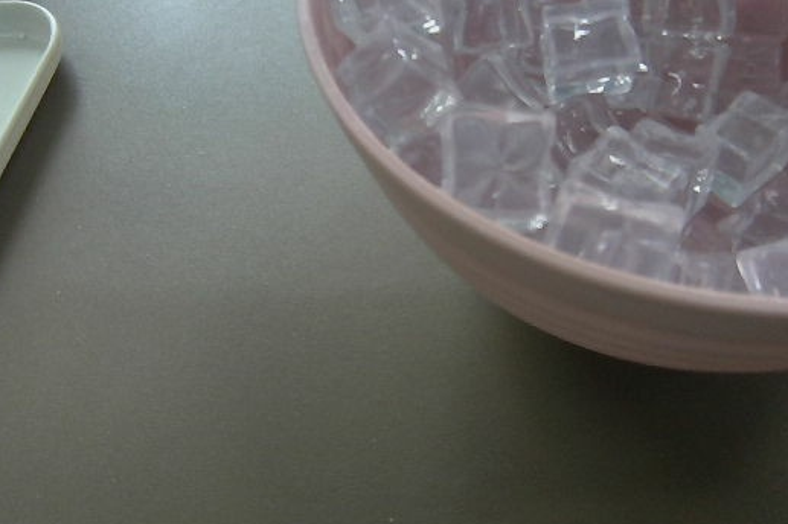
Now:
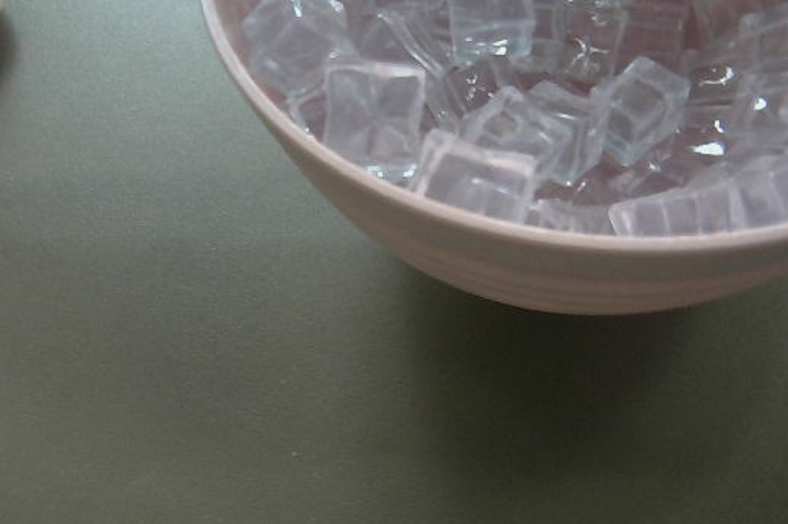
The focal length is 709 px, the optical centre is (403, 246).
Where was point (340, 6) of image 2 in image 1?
[438, 47]
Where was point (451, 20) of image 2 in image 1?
[549, 58]
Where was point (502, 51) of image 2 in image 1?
[600, 89]
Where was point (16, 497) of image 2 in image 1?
out of view
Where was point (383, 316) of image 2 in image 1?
[475, 367]
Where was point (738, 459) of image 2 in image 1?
out of view
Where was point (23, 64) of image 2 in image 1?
[86, 110]
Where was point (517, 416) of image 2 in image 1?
[629, 476]
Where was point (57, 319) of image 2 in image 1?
[132, 374]
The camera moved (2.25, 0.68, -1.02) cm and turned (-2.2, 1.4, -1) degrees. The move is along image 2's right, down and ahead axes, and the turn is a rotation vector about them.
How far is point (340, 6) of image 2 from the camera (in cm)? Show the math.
In image 1: (438, 47)
Lens distortion: small
Without the rotation = (438, 47) rotated by (2.2, -1.4, 1) degrees = (425, 18)
Disparity in x = 425 - 340 = 85 px
Pixels from centre = 425 - 403 = 22 px
Depth = (focal length * move right - pixels from centre * move ahead) / disparity = (709 * 2.25 - 22 * (-1.02)) / 85 = (1595.25 - (-22.44)) / 85 = 1617.69 / 85 = 19.0 cm
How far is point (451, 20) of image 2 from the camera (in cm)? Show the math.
In image 1: (549, 58)
Lens distortion: small
Without the rotation = (549, 58) rotated by (2.2, -1.4, 1) degrees = (536, 32)
Disparity in x = 536 - 451 = 85 px
Pixels from centre = 536 - 403 = 133 px
Depth = (focal length * move right - pixels from centre * move ahead) / disparity = (709 * 2.25 - 133 * (-1.02)) / 85 = (1595.25 - (-135.66)) / 85 = 1730.91 / 85 = 20.4 cm
